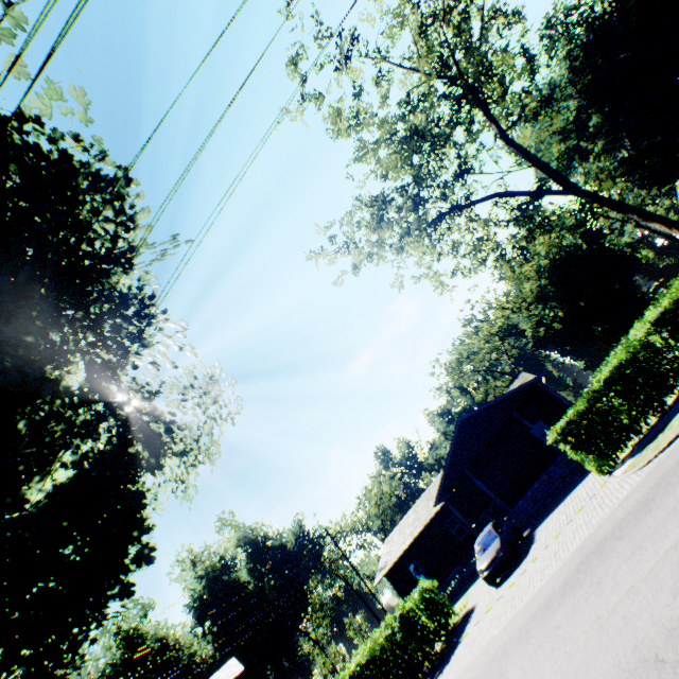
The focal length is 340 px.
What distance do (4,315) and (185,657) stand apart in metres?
76.6

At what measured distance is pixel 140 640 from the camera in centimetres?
6138

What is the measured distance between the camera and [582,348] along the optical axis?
5378 centimetres

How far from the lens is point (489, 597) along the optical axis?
14766 millimetres

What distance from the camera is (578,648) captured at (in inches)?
230

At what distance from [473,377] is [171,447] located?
190 ft

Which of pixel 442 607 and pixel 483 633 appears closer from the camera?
pixel 483 633

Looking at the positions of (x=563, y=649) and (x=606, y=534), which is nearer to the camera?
(x=563, y=649)

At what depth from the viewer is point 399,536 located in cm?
3077

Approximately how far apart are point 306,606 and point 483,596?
72.1 m

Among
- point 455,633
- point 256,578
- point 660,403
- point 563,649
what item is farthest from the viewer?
point 256,578

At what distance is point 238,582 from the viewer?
6638 cm

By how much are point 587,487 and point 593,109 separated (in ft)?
171

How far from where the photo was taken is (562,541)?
11.1m

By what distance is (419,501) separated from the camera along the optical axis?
32.6 m

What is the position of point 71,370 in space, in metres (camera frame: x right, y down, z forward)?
(-7.78, 0.91, 9.86)

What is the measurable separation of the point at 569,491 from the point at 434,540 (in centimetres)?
1407

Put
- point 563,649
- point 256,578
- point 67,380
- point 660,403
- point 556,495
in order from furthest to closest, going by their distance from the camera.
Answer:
point 256,578 → point 556,495 → point 660,403 → point 67,380 → point 563,649

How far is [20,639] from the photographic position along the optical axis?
337 inches

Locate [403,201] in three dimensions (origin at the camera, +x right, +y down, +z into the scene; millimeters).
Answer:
(3504, -7557, 18531)

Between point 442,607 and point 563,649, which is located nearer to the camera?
point 563,649

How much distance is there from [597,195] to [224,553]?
8176cm

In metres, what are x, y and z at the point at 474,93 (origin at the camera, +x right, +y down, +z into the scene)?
(7.07, -12.84, 17.75)
